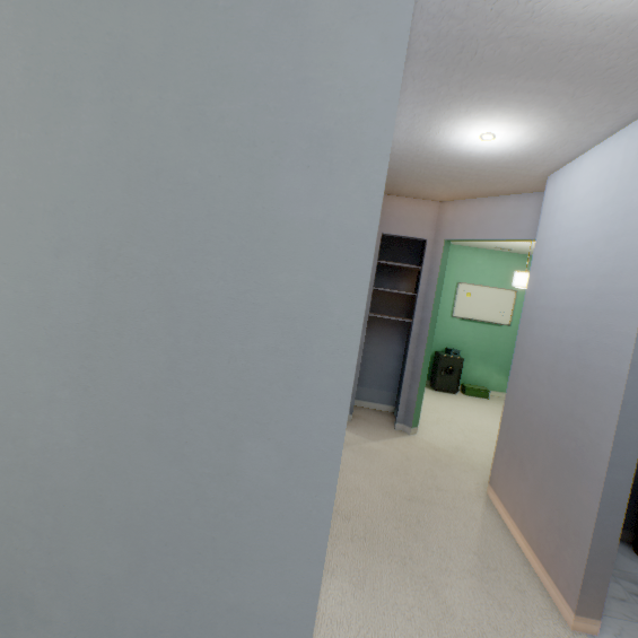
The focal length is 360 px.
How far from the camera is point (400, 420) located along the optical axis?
3966mm

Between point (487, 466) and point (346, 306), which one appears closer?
point (346, 306)

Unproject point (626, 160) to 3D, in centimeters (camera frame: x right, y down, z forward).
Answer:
(158, -82, 181)

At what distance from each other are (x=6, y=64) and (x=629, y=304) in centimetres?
240

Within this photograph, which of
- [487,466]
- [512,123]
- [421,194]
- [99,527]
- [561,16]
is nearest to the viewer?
[99,527]

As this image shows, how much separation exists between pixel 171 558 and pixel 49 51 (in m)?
1.32

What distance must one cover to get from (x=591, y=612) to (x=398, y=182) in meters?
3.20

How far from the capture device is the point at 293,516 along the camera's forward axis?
36.0 inches

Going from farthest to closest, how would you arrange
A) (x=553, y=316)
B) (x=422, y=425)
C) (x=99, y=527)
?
1. (x=422, y=425)
2. (x=553, y=316)
3. (x=99, y=527)

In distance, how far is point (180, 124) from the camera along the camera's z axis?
880 mm

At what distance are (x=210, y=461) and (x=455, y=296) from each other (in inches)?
235

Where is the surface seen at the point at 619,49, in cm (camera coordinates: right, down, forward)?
(116, -104, 135)

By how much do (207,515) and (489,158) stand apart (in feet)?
8.92

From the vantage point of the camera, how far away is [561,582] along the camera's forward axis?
1.81 metres

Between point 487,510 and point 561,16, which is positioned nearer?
point 561,16

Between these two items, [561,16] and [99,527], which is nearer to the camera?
[99,527]

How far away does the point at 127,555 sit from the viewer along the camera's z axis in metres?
0.98

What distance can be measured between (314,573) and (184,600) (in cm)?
36

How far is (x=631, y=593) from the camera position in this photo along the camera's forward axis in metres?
1.98

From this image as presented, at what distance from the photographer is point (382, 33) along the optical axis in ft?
2.65

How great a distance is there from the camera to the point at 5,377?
0.99m

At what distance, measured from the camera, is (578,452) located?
1.83m

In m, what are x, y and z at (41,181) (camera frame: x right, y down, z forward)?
(-0.70, -0.35, 0.93)
